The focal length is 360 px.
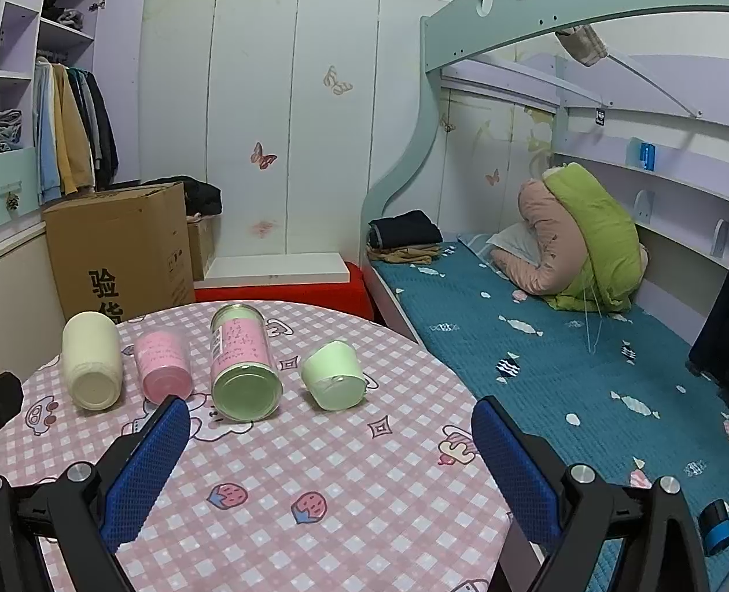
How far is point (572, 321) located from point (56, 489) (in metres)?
1.448

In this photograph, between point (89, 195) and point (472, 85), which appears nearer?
point (89, 195)

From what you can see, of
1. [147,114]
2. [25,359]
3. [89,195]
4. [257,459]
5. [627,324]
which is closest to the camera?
[257,459]

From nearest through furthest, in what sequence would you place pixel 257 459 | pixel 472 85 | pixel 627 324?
pixel 257 459 < pixel 627 324 < pixel 472 85

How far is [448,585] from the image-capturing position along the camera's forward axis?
182 mm

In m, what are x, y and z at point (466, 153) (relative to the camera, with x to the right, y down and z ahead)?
(0.555, -0.757, 1.758)

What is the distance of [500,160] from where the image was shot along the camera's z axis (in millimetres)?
1808

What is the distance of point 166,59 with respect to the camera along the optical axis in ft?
4.032

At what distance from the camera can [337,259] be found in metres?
1.725

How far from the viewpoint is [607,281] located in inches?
46.42

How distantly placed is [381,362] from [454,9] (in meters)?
1.470

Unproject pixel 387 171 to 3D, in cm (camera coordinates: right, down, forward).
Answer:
(12.3, -62.2, 172.7)

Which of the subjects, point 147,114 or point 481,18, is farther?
point 147,114

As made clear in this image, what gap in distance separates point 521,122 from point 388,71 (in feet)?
2.674

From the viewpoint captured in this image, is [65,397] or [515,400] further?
[515,400]

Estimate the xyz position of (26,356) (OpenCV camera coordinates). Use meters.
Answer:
(-1.033, 0.187, 0.722)

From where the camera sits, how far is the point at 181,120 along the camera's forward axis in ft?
4.549

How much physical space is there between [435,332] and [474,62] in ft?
4.738

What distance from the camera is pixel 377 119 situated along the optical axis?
5.261 feet

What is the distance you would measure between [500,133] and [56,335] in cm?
226.9

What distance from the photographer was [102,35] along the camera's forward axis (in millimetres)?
995

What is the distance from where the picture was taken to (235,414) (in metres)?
0.312

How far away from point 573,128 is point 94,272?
8.009 feet
